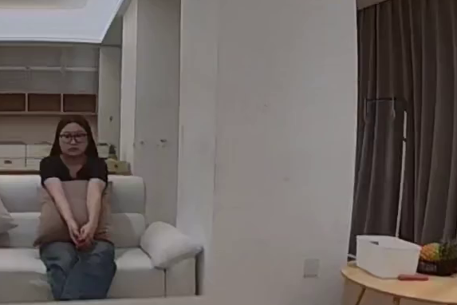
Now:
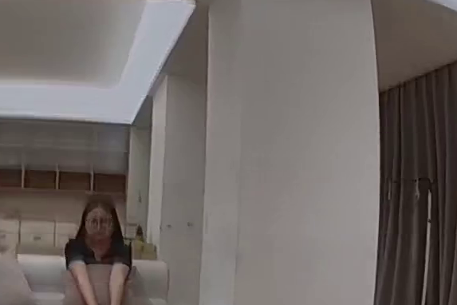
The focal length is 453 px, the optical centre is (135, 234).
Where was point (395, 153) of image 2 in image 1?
[370, 73]
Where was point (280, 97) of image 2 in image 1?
[256, 8]
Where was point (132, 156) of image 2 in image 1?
[102, 75]
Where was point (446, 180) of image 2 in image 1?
[421, 101]
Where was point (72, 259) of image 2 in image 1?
[48, 176]
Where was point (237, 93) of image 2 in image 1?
[212, 5]
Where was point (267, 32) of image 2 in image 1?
out of view
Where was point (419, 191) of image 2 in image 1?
[394, 110]
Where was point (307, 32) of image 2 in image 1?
out of view
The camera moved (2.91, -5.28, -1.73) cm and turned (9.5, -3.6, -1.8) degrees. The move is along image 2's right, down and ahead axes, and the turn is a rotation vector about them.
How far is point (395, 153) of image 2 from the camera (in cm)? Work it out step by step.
Match in image 1: (370, 73)
Lens distortion: too large to triangulate
Estimated depth ≈ 371.9 cm
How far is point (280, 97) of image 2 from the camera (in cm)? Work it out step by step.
Match in image 1: (256, 8)
Lens distortion: too large to triangulate
Estimated depth ≈ 207.0 cm
